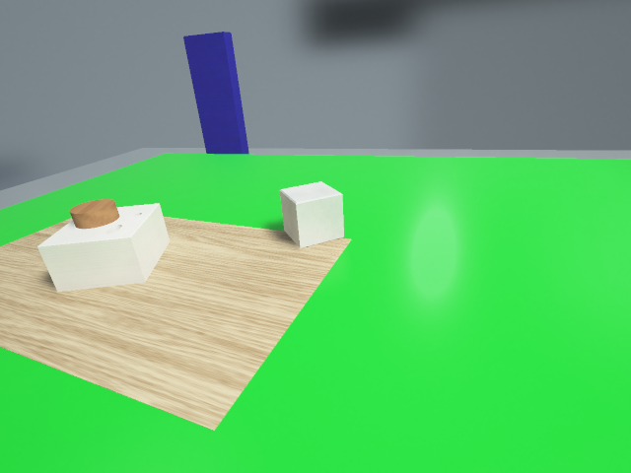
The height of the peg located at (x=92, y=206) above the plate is 0.5 in.
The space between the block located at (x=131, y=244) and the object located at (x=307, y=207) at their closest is 4.6 in.
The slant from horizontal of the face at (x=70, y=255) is 90 degrees.
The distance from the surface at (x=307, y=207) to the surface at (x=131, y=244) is 5.7 in.
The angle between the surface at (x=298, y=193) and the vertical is 90 degrees.
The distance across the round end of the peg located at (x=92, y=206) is 1.4 in.
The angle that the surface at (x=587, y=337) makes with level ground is 0 degrees.
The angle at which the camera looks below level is 26 degrees.
